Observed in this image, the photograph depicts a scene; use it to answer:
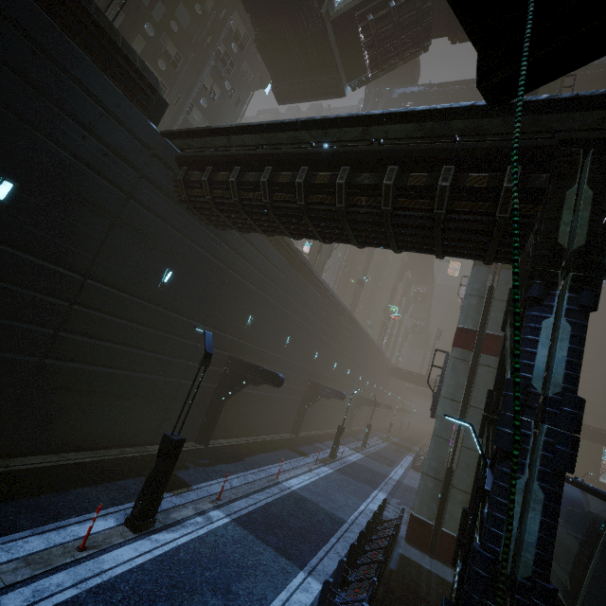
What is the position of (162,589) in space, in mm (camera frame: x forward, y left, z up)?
(6727, 3122, -6359)

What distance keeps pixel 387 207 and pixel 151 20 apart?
22444mm

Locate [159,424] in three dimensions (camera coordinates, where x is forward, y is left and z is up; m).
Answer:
(14.30, 6.77, -5.74)

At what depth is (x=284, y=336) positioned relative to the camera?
22766mm

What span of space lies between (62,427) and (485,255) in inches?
587

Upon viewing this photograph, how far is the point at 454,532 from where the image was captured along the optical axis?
505 inches

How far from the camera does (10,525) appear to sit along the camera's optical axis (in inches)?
274

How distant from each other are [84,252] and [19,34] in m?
5.66

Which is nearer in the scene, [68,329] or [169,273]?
[68,329]

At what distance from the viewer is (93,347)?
10.8 meters

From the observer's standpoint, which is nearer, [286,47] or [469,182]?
[469,182]

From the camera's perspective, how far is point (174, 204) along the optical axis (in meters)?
12.6

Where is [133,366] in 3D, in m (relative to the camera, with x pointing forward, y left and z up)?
(12.27, 6.88, -2.59)

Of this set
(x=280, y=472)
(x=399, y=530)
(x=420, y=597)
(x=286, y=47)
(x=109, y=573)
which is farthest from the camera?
(x=286, y=47)

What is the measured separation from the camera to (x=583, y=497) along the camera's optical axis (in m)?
60.4

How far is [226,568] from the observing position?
26.4 ft

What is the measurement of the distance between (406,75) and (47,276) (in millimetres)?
40871

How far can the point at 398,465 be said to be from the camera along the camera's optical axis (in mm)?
29922

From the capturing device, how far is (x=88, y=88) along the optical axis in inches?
358

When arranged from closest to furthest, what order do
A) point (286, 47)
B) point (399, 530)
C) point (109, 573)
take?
1. point (109, 573)
2. point (399, 530)
3. point (286, 47)

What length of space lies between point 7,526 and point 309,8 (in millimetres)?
27172

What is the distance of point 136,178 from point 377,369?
48311mm

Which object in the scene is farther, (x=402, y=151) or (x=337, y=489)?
(x=337, y=489)
